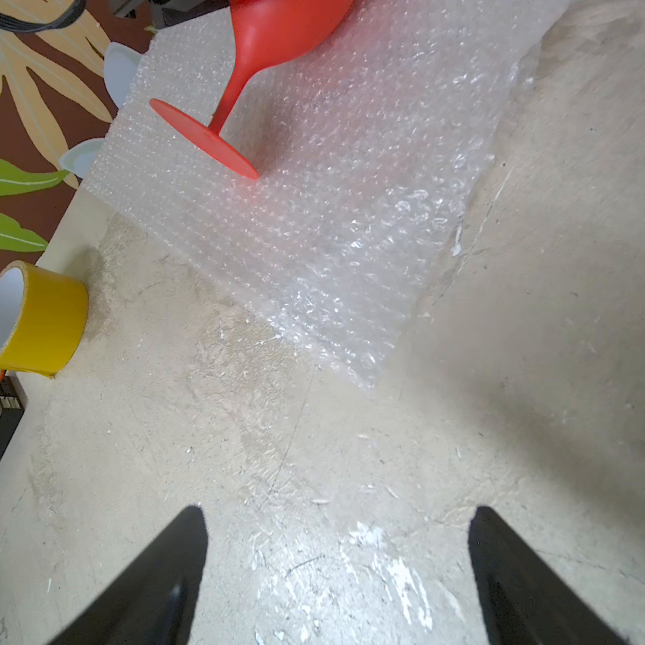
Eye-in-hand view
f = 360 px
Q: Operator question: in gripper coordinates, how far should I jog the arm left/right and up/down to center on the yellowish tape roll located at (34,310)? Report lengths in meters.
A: left 0.253 and down 0.039
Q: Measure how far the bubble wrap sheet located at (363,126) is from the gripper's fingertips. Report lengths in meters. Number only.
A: 0.212
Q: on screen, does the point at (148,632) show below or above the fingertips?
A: below
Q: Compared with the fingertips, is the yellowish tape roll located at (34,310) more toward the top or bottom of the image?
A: top
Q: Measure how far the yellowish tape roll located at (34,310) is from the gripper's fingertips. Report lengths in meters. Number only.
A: 0.331
